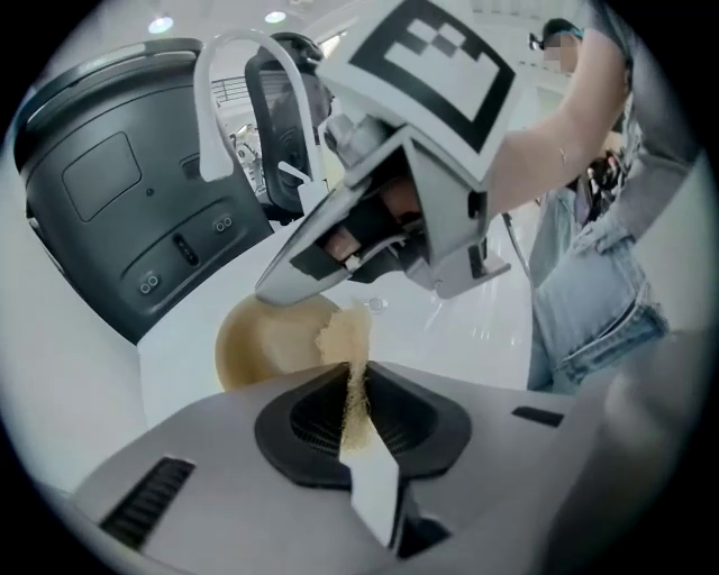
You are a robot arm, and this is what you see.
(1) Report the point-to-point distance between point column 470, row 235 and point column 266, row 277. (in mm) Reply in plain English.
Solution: Roughly 128 millimeters in a straight line.
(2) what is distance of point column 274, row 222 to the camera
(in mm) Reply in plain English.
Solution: 707 millimeters or so.
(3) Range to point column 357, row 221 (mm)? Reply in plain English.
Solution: 93 millimeters or so.
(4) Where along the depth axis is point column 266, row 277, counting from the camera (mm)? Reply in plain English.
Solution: Depth: 110 millimeters.
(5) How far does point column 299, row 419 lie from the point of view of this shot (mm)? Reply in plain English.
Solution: Roughly 47 millimeters.
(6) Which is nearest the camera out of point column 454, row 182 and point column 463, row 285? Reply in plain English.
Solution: Point column 454, row 182 is in front.
